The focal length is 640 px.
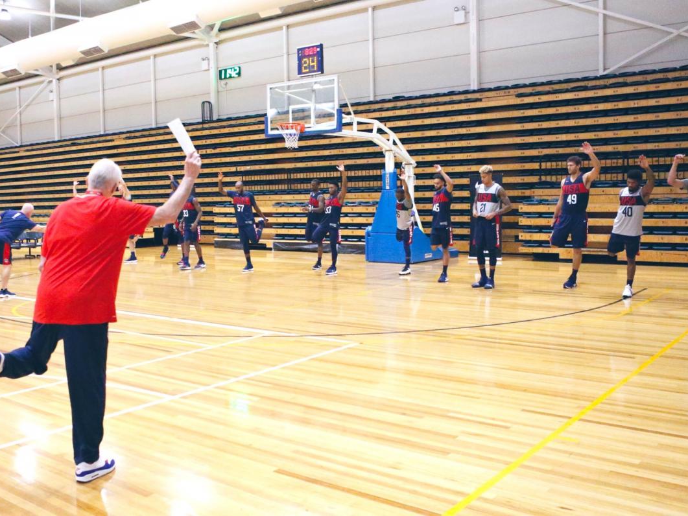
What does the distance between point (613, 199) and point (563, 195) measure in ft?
14.4

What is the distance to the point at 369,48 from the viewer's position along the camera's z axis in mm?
16622

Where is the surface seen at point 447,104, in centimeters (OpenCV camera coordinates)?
(244, -363, 1522)

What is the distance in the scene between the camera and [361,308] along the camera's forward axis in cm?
773

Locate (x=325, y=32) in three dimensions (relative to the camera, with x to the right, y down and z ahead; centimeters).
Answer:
(-49, -611, 1741)

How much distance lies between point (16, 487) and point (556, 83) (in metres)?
13.4

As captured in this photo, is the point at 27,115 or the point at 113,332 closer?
the point at 113,332

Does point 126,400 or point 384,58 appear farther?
point 384,58

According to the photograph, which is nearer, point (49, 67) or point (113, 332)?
point (113, 332)

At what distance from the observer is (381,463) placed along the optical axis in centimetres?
311

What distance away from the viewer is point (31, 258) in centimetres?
1644

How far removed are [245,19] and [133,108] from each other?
5.77 metres

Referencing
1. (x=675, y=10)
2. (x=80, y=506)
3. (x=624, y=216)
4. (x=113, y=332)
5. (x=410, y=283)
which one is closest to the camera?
(x=80, y=506)

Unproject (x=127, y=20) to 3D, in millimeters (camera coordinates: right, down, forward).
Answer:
(-5092, -5588, 15172)

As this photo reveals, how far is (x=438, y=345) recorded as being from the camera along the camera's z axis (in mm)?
5656

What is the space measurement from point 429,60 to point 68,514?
14.8m

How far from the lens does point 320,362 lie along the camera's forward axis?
17.0 feet

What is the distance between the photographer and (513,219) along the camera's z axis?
14.5 meters

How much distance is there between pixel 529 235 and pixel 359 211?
437cm

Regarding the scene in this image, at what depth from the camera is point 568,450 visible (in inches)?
126

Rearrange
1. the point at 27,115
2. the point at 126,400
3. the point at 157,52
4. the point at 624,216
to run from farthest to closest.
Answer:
the point at 27,115 > the point at 157,52 > the point at 624,216 > the point at 126,400

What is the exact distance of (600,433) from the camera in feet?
11.2

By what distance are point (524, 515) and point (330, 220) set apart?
9121 mm
